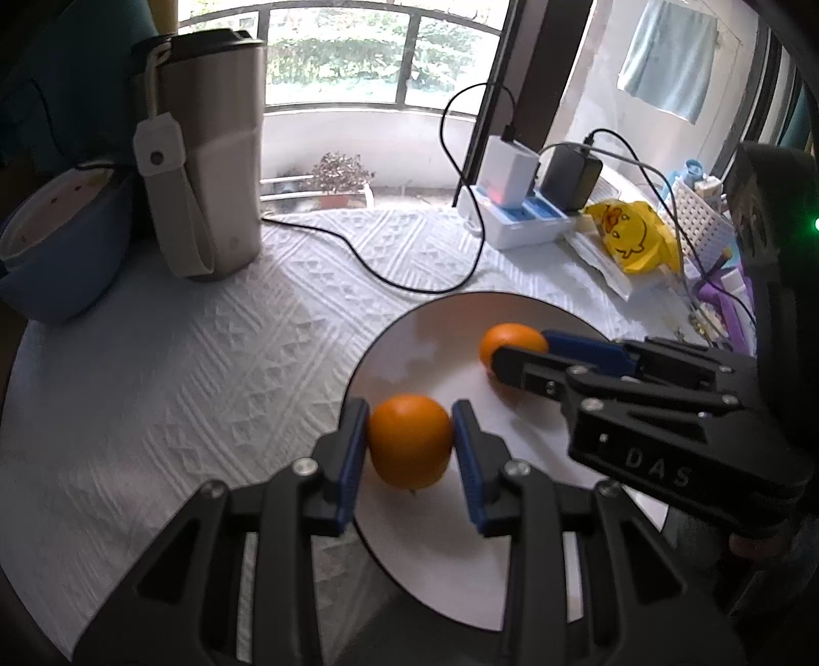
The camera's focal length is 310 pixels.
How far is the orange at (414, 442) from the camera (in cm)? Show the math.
True size ≈ 2.8 cm
Edge pixels: (368, 442), (452, 442)
Size in pixels = 452 - 368 = 84 px
Distance = focal length * true size / size in pixels = 310 * 2.8 / 84 = 10.3 cm
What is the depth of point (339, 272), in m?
0.211
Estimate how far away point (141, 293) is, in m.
0.165
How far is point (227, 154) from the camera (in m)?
0.131
